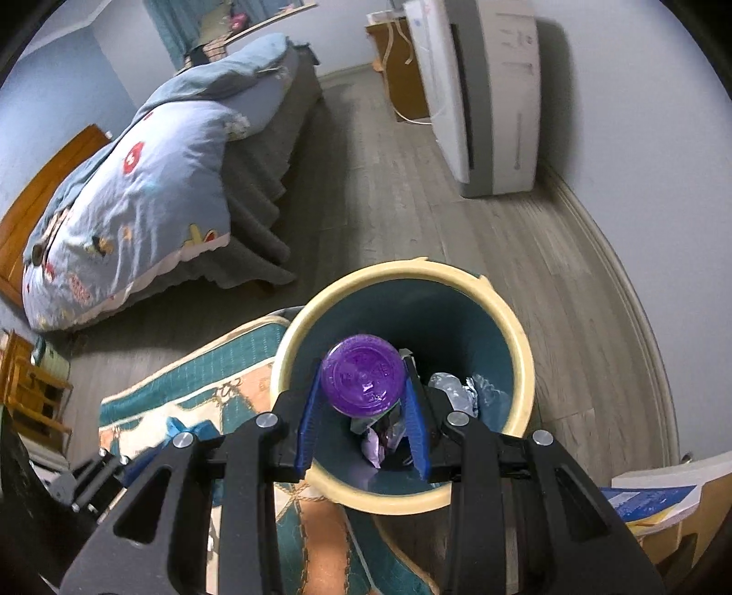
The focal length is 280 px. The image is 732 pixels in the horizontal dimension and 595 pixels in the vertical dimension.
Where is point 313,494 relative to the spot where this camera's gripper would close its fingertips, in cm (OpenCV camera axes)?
(-5.0, 15.7, 9.9)

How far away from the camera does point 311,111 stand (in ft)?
4.407

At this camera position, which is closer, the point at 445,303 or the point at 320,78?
the point at 445,303

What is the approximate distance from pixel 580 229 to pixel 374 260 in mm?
540

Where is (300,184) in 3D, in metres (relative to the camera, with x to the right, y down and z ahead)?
(-0.234, -0.437, 0.990)

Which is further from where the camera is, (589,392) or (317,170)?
(317,170)

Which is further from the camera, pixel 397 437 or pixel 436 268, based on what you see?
pixel 397 437

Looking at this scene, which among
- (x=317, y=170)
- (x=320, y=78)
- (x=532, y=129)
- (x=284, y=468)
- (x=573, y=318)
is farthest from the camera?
(x=320, y=78)

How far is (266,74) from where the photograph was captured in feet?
2.111

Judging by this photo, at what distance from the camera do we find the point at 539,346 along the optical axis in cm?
46.2

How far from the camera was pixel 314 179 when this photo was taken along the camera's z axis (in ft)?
3.236

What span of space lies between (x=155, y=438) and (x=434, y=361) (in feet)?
1.557

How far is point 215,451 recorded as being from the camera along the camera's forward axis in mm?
69

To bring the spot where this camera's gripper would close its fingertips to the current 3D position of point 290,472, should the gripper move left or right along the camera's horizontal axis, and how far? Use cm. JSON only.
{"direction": "left", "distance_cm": 2.1}

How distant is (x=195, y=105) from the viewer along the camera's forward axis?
1.262 ft

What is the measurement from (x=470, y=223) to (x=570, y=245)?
275 mm

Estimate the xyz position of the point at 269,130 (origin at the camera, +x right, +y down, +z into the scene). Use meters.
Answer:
(-0.288, -0.526, 0.728)

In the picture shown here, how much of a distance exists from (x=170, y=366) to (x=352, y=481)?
337 mm

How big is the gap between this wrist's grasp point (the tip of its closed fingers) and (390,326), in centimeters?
24.9

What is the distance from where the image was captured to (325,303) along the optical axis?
0.320 m

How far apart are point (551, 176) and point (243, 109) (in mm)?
841

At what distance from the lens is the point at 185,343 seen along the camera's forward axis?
0.720m

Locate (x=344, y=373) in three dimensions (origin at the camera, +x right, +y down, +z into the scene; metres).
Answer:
(-0.007, 0.031, 0.114)

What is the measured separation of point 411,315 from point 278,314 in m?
0.180

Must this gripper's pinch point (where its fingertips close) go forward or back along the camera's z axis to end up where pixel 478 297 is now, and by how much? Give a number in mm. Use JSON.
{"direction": "forward", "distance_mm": 143}

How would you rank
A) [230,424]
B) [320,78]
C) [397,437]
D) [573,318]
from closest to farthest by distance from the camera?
[230,424] → [397,437] → [573,318] → [320,78]

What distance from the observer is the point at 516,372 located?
0.224 metres
